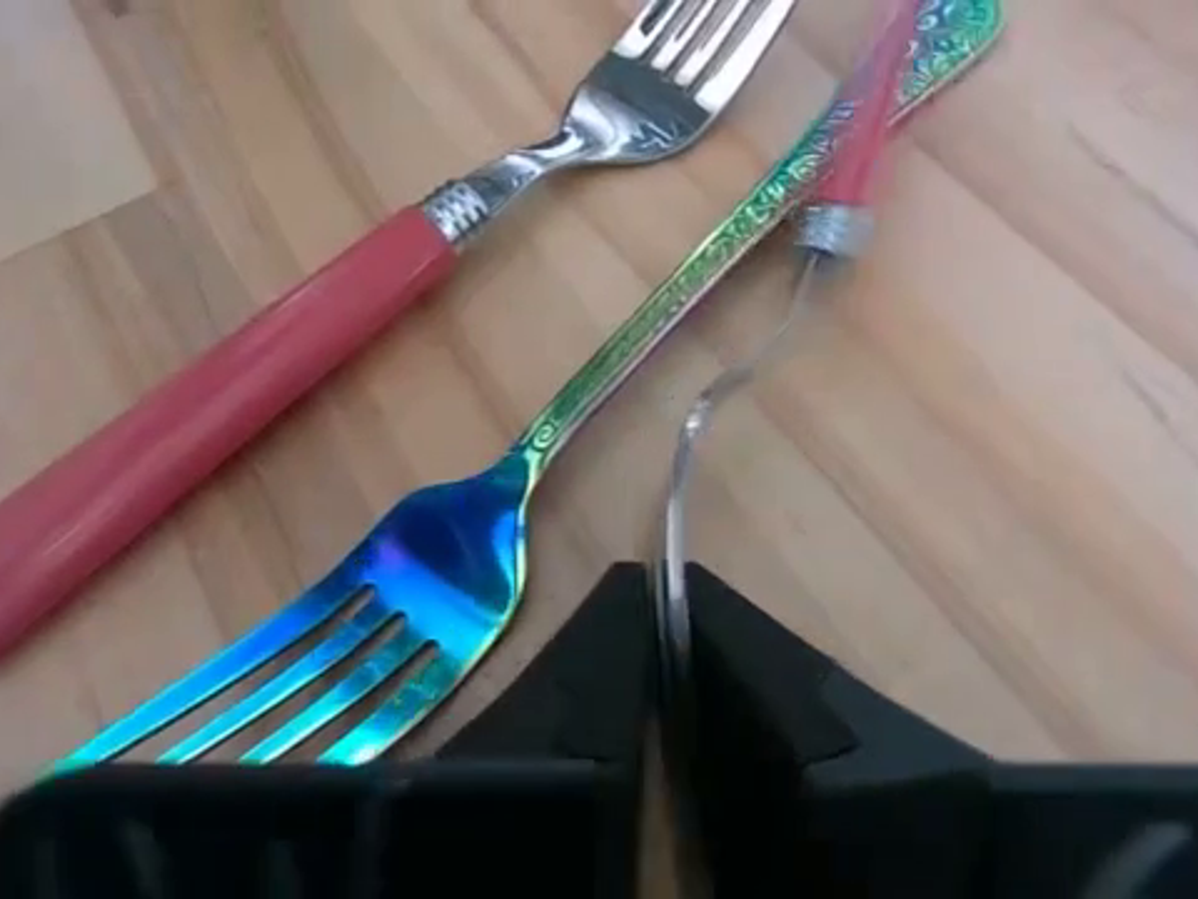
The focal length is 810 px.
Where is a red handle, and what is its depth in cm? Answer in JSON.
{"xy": [3, 573], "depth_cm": 11.2}
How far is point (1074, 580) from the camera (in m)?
0.112
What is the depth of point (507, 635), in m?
0.113
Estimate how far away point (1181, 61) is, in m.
0.153
